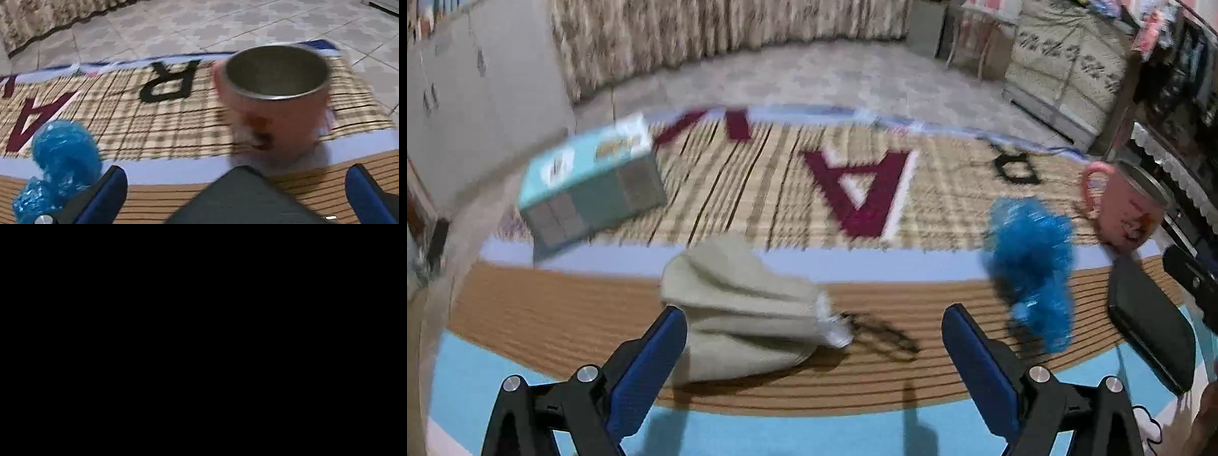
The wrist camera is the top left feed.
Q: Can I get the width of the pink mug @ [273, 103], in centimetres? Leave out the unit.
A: 7.3
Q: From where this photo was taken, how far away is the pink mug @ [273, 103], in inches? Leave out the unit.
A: 6.2
